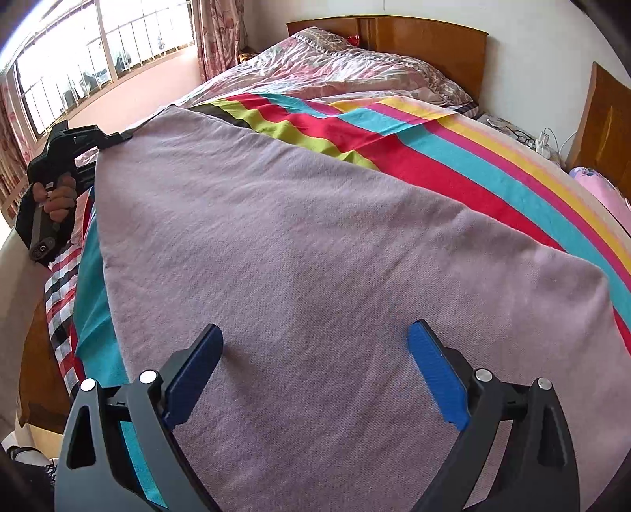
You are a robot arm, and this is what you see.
Find the distance between the surface at <433, 264> and the surface at <422, 106>. 34.4 cm
Find the distance between the surface at <432, 137> and the surface at <260, 423>. 32.2 cm
Find the distance between the surface at <312, 57> and the surface at <194, 232>. 153.8 cm
distance camera the surface at <433, 264> 12.7 cm
